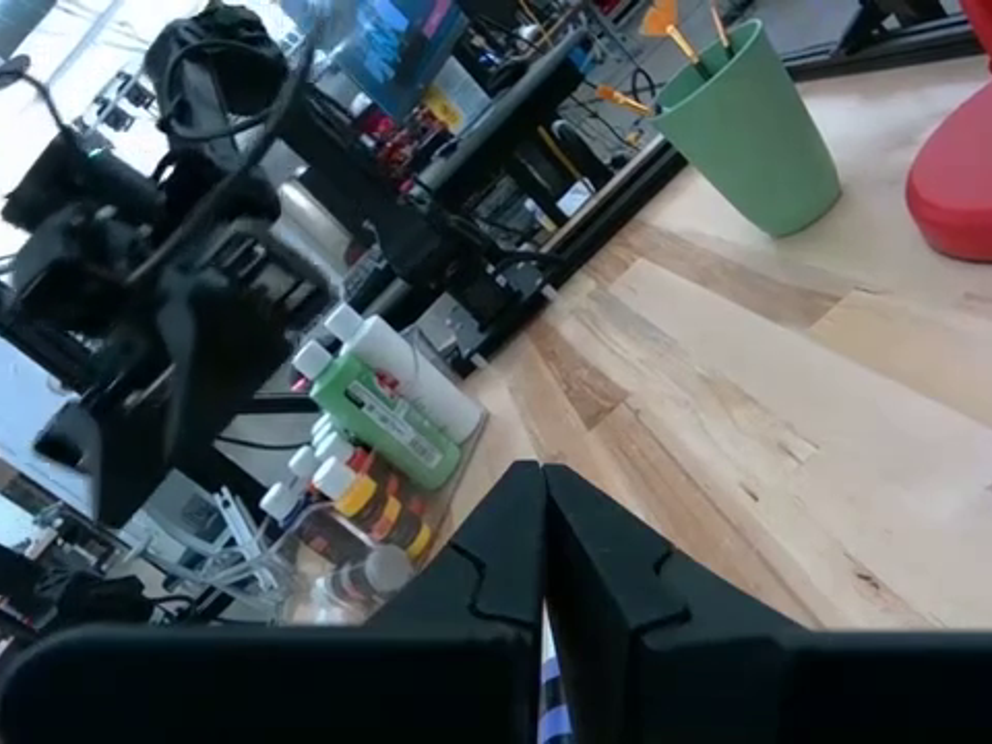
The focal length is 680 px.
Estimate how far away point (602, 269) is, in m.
0.683
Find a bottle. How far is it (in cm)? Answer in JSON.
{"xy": [381, 420], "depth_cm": 58.7}
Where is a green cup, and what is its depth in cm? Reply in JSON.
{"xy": [734, 120], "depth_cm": 40.8}
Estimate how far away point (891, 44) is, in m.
0.518
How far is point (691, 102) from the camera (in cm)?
40.5
